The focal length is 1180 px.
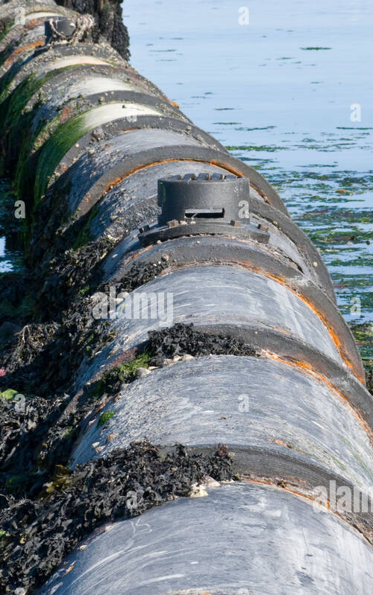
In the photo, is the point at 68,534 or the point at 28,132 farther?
the point at 28,132

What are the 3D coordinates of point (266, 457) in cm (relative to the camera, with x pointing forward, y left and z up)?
(394, -27, -54)

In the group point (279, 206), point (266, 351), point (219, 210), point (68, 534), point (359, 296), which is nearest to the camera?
point (68, 534)

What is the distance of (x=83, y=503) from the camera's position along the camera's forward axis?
403 centimetres

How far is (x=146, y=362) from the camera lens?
5.00m

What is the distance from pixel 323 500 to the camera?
12.8 ft

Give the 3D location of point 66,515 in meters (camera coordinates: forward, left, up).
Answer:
(4.11, 0.42, -0.77)

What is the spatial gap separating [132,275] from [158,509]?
261cm

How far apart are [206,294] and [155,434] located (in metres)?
1.35

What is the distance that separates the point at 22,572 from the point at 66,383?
2.87m

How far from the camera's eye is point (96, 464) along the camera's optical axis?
424cm

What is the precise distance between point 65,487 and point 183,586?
1.26 metres

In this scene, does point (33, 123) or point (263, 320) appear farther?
point (33, 123)

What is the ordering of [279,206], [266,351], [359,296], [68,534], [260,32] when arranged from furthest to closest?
[260,32]
[359,296]
[279,206]
[266,351]
[68,534]

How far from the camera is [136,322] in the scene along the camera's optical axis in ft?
18.4

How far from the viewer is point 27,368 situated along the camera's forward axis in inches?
326

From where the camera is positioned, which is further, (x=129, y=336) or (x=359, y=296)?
(x=359, y=296)

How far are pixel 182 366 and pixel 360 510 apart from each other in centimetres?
107

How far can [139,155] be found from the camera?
8.29 metres

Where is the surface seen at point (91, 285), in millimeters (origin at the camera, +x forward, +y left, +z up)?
(7371, 597, 75)

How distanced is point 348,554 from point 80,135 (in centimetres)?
695

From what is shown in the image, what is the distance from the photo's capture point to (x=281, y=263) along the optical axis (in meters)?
6.19

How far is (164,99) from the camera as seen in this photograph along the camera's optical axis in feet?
36.9
